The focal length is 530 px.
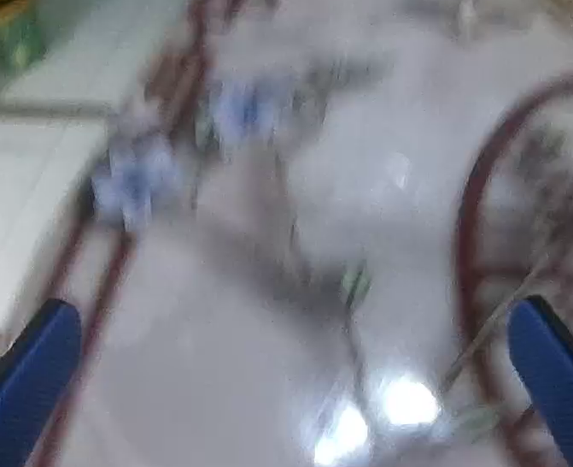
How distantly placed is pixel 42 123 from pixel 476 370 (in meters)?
1.566

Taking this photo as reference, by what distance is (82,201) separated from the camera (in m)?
0.316

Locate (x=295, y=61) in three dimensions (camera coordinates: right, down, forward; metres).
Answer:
(0.007, -0.133, 0.392)

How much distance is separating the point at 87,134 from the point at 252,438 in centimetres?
139.2

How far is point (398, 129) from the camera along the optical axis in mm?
342

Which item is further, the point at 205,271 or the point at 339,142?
the point at 339,142

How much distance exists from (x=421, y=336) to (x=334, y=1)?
0.326 meters

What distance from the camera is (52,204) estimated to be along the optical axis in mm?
1291

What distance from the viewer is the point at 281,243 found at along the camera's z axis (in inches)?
11.52

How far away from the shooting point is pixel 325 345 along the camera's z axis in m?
0.255

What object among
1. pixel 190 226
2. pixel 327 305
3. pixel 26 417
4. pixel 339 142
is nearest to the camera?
pixel 26 417

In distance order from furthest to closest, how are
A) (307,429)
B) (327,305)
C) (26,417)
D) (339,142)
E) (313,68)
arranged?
(313,68), (339,142), (327,305), (307,429), (26,417)

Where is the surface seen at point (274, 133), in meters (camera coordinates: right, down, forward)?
(-0.008, -0.066, 0.344)

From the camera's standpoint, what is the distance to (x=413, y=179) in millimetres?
315

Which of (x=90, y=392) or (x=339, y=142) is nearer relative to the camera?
(x=90, y=392)

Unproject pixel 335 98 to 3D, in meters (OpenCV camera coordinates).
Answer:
(0.035, -0.095, 0.364)

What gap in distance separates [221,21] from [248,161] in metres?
0.172

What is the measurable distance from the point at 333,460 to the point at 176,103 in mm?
264

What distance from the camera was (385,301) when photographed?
0.879ft

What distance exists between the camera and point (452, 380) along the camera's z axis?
0.239m

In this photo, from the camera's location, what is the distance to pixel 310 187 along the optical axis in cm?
31.5

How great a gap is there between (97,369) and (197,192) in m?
0.123

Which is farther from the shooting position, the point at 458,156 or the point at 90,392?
the point at 458,156
